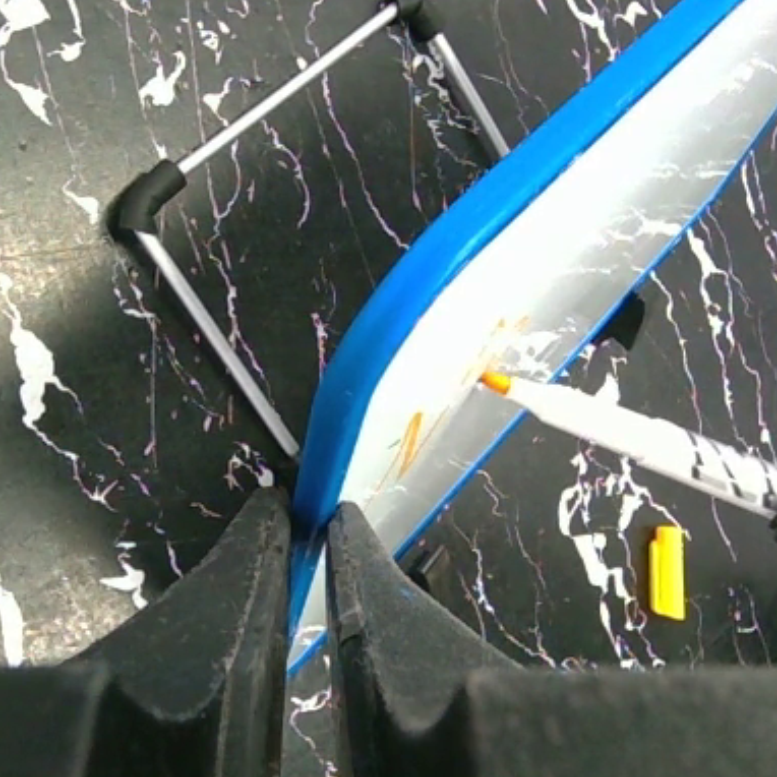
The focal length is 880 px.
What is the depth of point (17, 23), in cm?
25.6
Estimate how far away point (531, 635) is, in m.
0.361
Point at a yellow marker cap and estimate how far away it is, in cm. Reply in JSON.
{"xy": [668, 538], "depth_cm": 40.0}
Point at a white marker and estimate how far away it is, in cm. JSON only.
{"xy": [668, 448], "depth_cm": 16.8}
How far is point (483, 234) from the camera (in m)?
0.097
